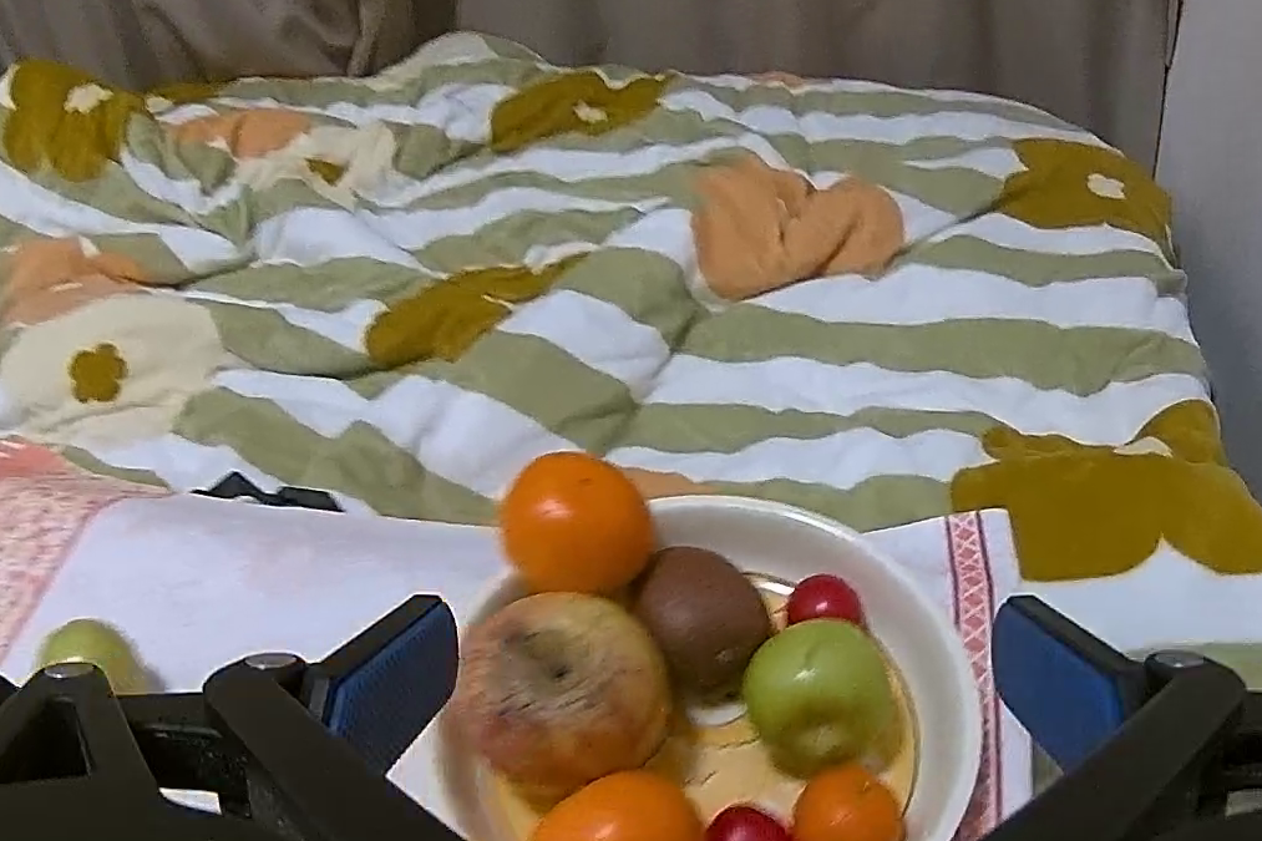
To grasp the green apple at [819, 692], what opening width is needed in cm? Round it.
about 5 cm
Okay, the bowl at [778, 546] versus the green apple at [819, 692]: which one's closer to the camera?
the green apple
